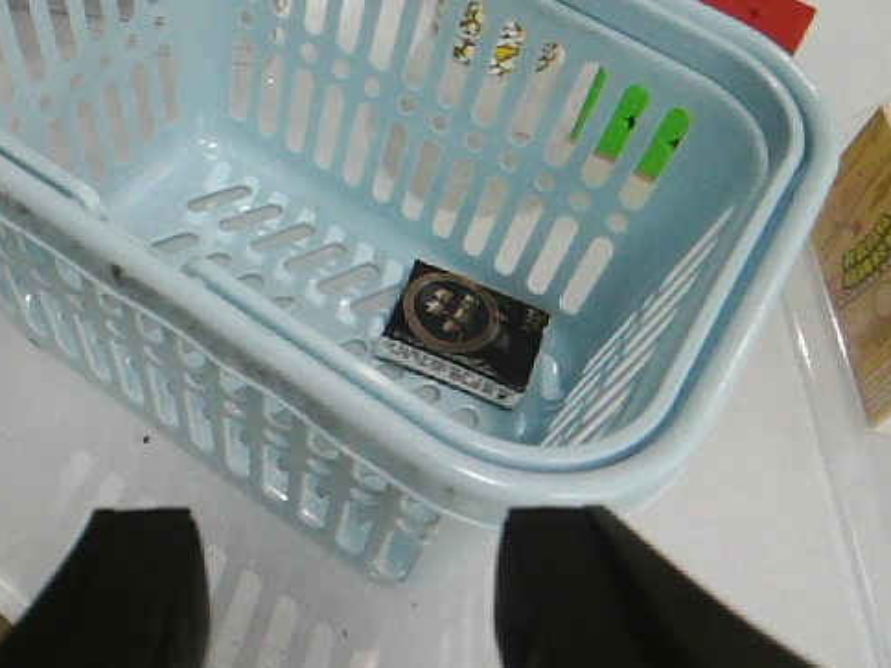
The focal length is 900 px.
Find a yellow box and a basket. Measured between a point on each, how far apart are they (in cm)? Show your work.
Yellow box: at (869, 243), depth: about 48.0 cm
Basket: at (201, 127), depth: about 51.0 cm
Offset in the image plane: about 36.2 cm
Depth offset = 51.0 - 48.0 = 3.0 cm
Straight-line distance = sqrt(offset in the image plane^2 + depth offset^2) = sqrt(36.2^2 + 3.0^2) = 36.3 cm
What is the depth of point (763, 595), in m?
0.417
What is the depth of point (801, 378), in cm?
48.7
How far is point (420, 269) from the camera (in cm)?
45.1
